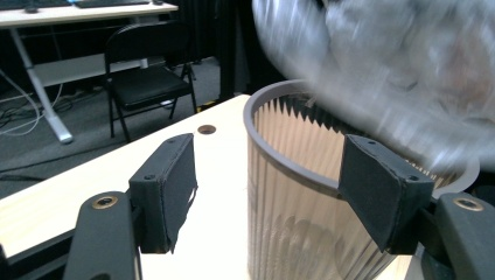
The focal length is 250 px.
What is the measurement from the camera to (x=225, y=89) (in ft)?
6.24

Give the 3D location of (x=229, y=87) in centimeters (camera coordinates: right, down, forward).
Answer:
(-13.5, -39.5, 187.9)

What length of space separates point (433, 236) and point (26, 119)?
2418 mm

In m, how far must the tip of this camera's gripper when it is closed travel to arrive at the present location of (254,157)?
0.11

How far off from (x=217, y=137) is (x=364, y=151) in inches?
23.16

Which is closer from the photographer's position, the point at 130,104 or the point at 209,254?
the point at 209,254

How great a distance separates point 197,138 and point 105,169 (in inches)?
8.72

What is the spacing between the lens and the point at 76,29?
190.2 centimetres

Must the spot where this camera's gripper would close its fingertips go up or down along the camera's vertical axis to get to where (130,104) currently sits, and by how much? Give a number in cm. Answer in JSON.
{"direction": "up", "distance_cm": 18.5}

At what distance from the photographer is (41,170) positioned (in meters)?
1.41

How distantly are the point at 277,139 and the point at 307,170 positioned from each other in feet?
0.51

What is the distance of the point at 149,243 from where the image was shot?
73 millimetres

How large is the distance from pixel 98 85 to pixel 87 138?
2.694 ft

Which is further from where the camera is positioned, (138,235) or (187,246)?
(187,246)

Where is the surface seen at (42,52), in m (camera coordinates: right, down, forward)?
(-1.495, -0.636, 1.833)

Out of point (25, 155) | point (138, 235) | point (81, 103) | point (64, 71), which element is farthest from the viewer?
point (81, 103)

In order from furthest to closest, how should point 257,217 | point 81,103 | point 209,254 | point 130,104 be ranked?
point 81,103, point 130,104, point 209,254, point 257,217

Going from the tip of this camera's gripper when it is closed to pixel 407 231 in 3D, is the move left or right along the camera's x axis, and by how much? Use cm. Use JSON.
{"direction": "right", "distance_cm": 3.7}

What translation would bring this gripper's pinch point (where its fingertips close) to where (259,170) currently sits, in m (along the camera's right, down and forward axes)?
(0.001, 0.020, 0.112)

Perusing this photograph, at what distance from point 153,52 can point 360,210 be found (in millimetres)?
1353

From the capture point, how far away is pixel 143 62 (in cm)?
208.1

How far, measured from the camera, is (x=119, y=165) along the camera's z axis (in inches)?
21.85

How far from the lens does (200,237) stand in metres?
0.42

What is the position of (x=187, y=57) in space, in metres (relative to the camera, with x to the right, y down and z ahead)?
(-0.341, -0.468, 1.433)

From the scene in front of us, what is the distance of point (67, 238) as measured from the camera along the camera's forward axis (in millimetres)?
61

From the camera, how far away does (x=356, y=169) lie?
94mm

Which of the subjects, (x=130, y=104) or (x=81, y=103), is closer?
(x=130, y=104)
